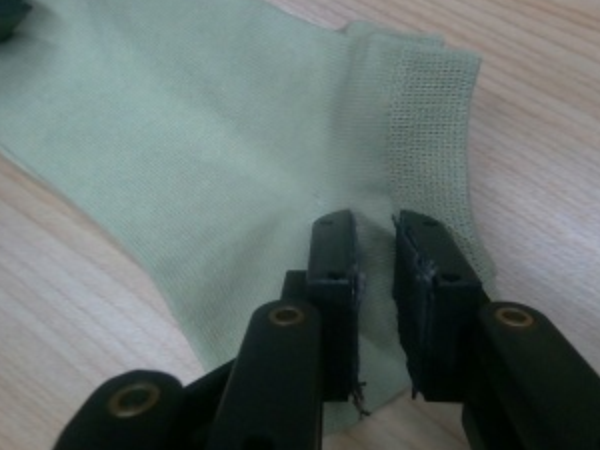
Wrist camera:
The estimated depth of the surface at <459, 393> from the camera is 76 mm.
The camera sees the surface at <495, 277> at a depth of 110 mm.
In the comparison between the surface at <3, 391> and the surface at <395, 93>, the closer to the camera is the surface at <395, 93>.
